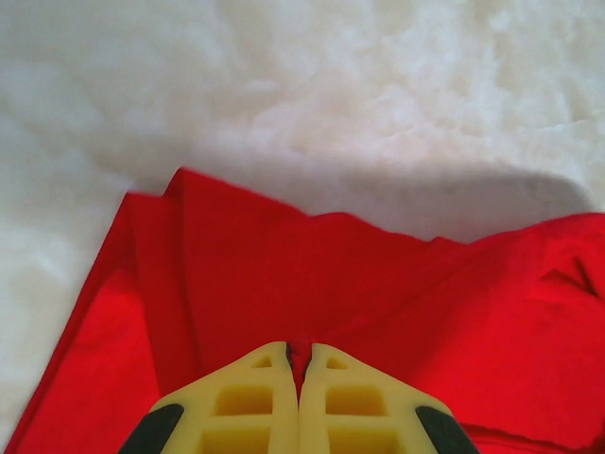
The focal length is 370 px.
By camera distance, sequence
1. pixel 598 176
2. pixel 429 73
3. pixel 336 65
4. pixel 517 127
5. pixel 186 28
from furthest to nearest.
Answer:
pixel 598 176
pixel 517 127
pixel 429 73
pixel 336 65
pixel 186 28

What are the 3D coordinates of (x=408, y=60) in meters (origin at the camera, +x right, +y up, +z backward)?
(0.071, 0.107, -0.233)

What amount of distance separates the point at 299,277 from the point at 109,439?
0.362ft

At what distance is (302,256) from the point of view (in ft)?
0.639

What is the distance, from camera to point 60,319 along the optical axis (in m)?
0.157

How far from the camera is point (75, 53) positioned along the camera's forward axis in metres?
0.160

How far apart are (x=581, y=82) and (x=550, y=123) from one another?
0.183 ft

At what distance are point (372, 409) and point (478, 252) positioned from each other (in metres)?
0.192

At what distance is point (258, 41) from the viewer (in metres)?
0.193

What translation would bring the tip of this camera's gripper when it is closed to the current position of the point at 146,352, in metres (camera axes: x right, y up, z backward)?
(-0.067, -0.019, -0.069)

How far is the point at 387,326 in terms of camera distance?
20.6 cm

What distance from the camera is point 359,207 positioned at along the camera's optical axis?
21.7 centimetres

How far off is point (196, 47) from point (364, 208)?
12.3 cm

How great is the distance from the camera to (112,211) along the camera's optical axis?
0.543 feet

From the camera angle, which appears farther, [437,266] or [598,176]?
[598,176]

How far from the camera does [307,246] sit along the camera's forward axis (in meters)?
0.197

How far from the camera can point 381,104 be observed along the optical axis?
0.224 metres

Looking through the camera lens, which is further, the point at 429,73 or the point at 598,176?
the point at 598,176

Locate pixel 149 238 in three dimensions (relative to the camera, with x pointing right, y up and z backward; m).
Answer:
(-0.065, -0.004, -0.165)

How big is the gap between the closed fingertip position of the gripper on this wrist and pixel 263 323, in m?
0.085

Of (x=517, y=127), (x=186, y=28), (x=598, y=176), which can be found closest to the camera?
(x=186, y=28)

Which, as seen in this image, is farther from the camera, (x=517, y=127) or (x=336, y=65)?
(x=517, y=127)

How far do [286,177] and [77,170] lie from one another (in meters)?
0.098

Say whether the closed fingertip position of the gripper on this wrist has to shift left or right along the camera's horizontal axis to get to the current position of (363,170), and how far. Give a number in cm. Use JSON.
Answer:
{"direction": "right", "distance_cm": 3.9}

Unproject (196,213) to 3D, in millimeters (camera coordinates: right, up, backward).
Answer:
(-47, 8, -174)

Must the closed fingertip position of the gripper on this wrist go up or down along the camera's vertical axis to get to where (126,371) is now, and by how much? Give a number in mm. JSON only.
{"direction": "down", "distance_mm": 27}

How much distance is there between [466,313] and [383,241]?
0.066 metres
